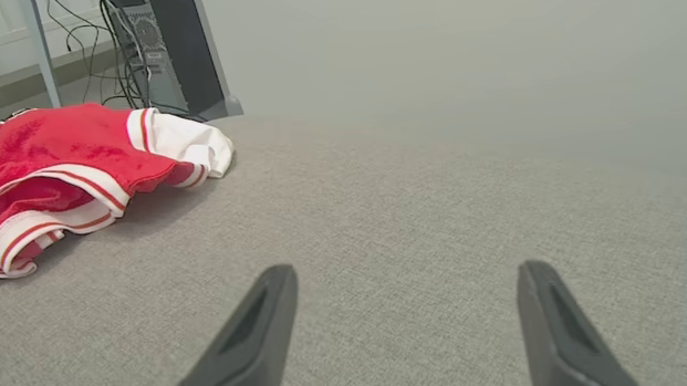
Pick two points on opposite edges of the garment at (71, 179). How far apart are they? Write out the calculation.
Real size: about 10.0 cm
Opposite edges: (36, 110), (97, 229)
Size in pixels = sqrt((97 - 36)^2 + (229 - 110)^2) = 134 px
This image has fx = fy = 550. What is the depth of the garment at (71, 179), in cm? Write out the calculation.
Distance from the camera = focal length * real size / size in pixels = 550 * 10.0 / 134 = 41.0 cm
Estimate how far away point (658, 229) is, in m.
0.310
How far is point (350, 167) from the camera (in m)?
0.436
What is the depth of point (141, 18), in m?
1.720
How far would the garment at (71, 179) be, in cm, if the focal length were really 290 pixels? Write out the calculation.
Distance from the camera = focal length * real size / size in pixels = 290 * 10.0 / 134 = 21.6 cm
